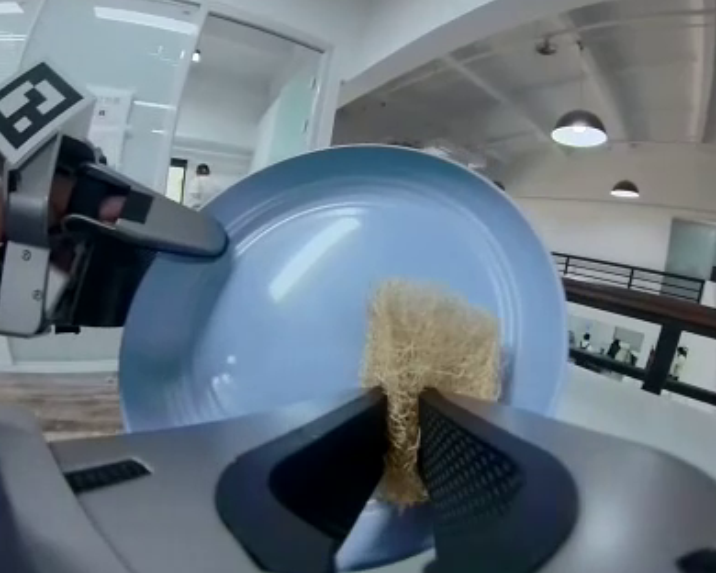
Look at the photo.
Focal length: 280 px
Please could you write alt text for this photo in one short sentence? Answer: A gripper holds a fibrous scrubber against a round dish while another gripper holds the dish's edge.
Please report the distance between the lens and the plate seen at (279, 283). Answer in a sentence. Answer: The camera is 20.9 cm from the plate seen at (279, 283).
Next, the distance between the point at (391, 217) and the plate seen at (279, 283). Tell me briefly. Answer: Somewhere around 9.7 cm.
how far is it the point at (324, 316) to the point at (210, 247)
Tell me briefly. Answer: About 9.8 cm, straight-line.
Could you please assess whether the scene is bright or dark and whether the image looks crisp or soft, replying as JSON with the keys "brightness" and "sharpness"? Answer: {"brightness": "bright", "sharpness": "soft"}
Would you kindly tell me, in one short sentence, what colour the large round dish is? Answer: The large round dish is light blue.
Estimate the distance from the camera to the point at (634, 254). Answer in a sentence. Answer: That's 398.4 cm.
